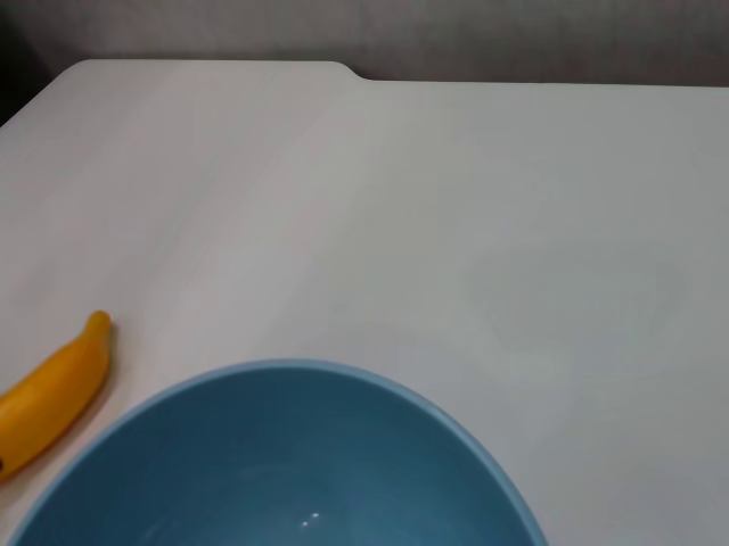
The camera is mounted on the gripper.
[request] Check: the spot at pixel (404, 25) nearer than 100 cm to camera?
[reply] yes
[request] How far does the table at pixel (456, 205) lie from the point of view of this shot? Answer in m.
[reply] 0.382 m
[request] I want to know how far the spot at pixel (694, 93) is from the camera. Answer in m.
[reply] 0.374 m
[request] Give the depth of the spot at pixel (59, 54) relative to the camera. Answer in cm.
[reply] 77.3 cm
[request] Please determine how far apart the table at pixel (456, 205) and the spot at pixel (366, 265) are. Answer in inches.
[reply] 2.4 in
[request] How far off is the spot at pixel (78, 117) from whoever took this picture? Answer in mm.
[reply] 654 mm
